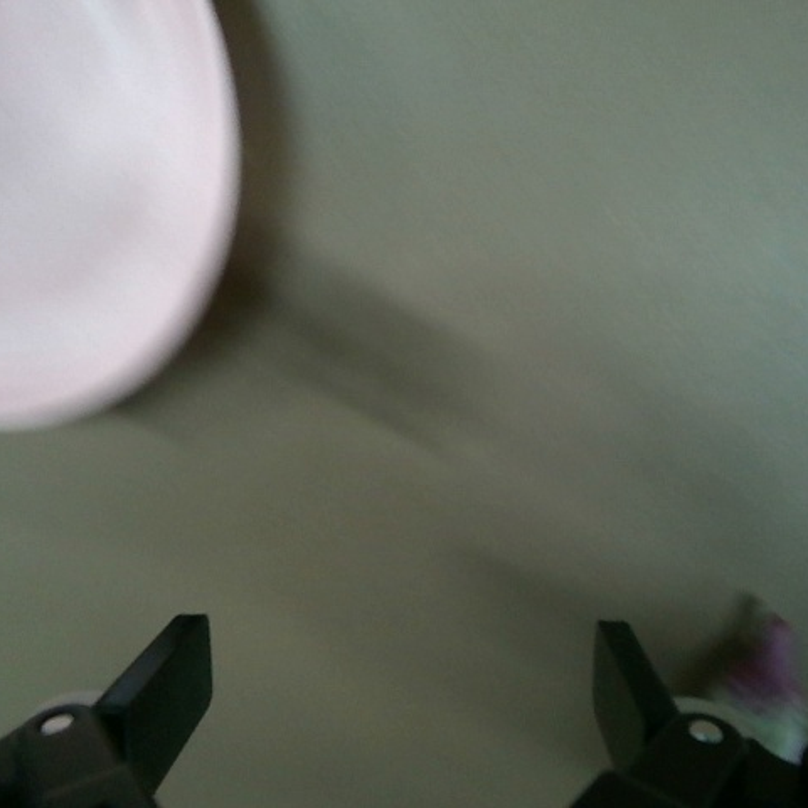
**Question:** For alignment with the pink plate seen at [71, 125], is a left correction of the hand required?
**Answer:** yes

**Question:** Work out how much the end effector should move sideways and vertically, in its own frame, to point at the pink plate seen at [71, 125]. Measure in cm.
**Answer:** left by 11 centimeters, up by 15 centimeters

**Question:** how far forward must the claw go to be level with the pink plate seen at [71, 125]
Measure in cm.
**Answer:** 5 centimeters

